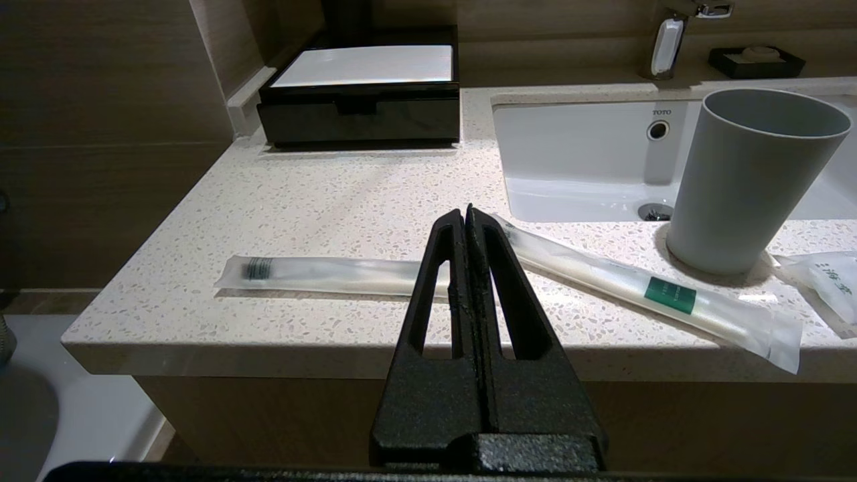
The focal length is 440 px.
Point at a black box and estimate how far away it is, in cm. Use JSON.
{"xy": [403, 114], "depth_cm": 45.6}
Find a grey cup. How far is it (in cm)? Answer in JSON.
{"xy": [774, 161], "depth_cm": 24.3}
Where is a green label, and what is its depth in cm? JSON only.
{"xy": [665, 292], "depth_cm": 27.8}
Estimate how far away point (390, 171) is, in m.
0.445
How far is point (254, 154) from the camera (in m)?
0.491
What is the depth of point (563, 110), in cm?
60.6
